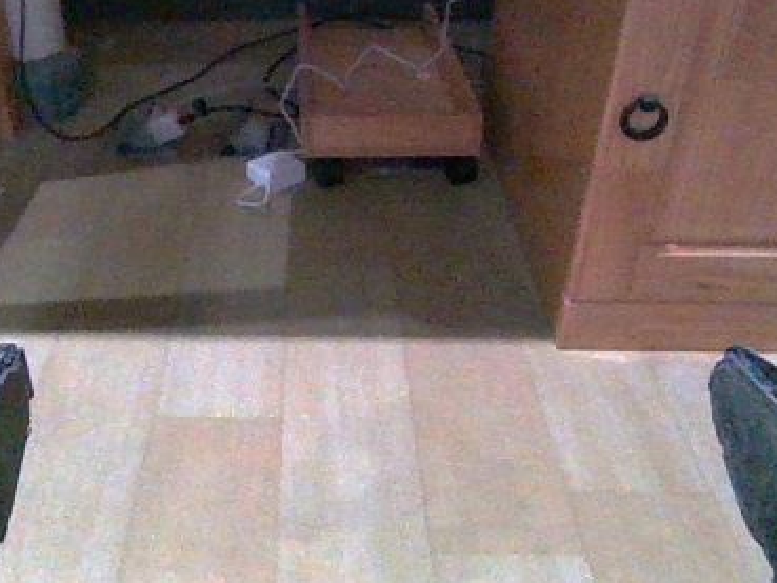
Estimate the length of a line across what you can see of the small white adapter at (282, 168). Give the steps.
True size ≈ 7.8 cm
Endpoints: (250, 181), (301, 161)
Size in pixels = √((301 − 250)² + (181 − 161)²) = 55 px
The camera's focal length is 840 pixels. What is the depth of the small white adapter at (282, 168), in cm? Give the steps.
Distance from the camera = focal length × true size / size in pixels = 840 × 7.8 / 55 = 119.1 cm
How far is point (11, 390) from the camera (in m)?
0.09
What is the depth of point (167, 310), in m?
0.95
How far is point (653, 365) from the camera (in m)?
0.87
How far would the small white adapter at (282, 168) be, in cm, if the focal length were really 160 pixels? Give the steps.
Distance from the camera = focal length × true size / size in pixels = 160 × 7.8 / 55 = 22.7 cm
